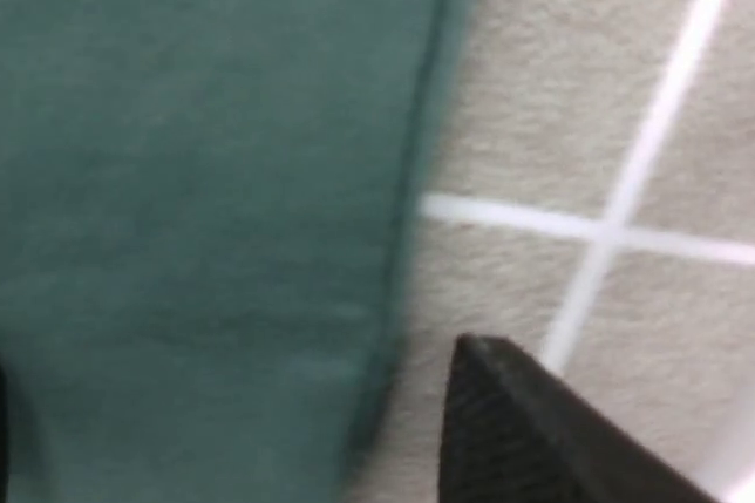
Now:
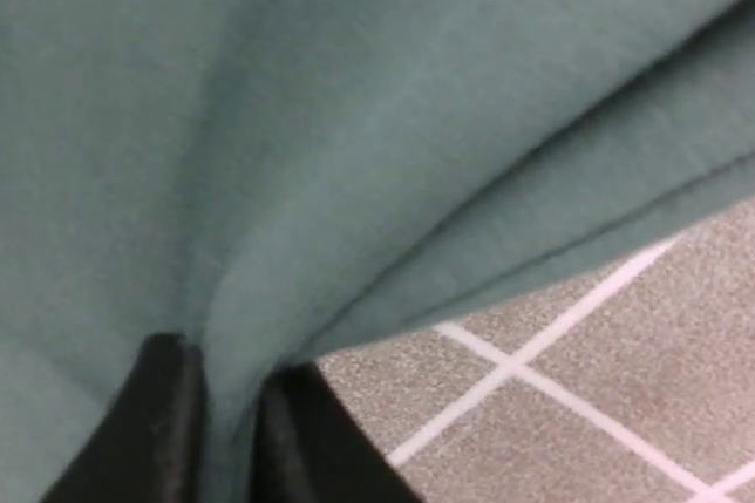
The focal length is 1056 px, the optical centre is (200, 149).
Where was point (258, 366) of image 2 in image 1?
on the gripper
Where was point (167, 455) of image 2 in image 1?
on the gripper
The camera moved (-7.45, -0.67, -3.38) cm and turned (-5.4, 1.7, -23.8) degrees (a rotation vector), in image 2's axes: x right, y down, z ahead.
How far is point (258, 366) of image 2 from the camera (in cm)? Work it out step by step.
In image 1: it moves with the camera, so can't triangulate
Estimated depth ~ 10.2 cm
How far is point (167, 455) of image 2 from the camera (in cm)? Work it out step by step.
In image 1: it moves with the camera, so can't triangulate
Estimated depth ~ 8.8 cm
